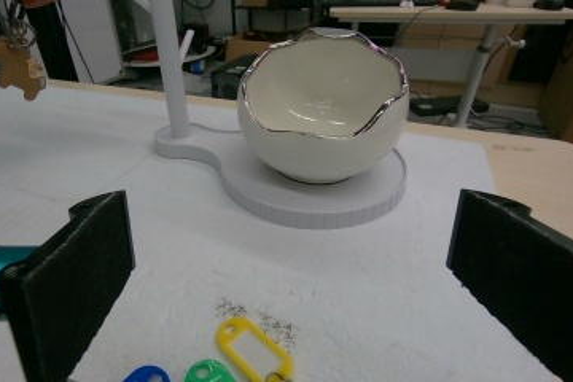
**Measure the width of the white eggshell bowl near 325,112 from the image. No need to be exact. Write numbers in words.**
five inches

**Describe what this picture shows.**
A white bowl with a wavy silver rim sits on a grey stand on a white-topped table, with yellow, green and blue plastic tags in front and black gripper fingers at either side.

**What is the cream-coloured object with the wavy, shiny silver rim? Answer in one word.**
Bowl

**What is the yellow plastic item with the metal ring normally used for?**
It is used to label keys so they can be told apart.

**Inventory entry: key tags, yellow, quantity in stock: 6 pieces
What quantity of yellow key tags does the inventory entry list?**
6 pieces

